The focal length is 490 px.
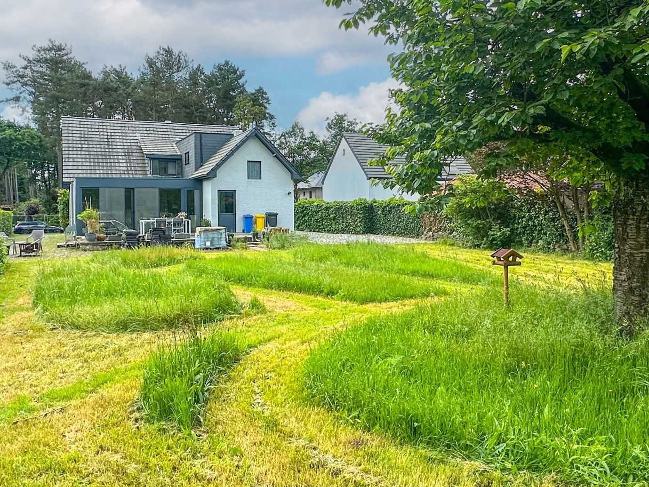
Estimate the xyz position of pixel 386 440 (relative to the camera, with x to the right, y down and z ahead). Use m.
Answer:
(0.41, 1.27, 3.32)

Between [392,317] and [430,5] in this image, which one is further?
[392,317]

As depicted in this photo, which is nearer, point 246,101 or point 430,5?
point 430,5

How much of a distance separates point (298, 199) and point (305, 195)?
345 centimetres

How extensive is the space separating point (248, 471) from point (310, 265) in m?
7.65

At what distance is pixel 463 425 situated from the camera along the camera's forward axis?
10.6ft

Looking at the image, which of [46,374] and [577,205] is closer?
[46,374]

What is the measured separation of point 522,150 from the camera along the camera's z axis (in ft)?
14.9

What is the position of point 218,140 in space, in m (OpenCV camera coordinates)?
(-5.27, -5.30, 24.55)

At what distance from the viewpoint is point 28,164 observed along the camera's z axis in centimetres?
4299

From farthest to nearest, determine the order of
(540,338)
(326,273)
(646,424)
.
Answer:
(326,273) → (540,338) → (646,424)

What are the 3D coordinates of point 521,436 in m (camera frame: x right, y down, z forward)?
(1.21, 1.16, 3.08)

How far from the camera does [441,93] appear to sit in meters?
4.34

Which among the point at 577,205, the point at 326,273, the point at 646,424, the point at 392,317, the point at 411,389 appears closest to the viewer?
the point at 646,424

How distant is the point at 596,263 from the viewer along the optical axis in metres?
11.3

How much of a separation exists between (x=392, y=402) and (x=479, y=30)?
2.89 metres

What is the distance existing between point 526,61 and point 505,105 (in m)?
0.49

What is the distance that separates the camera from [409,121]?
4889mm

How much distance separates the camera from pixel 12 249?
17.3 m

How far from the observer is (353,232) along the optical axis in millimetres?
24905

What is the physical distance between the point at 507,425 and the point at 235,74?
4387 cm

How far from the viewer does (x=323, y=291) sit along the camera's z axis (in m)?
8.73

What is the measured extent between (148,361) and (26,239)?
777 inches
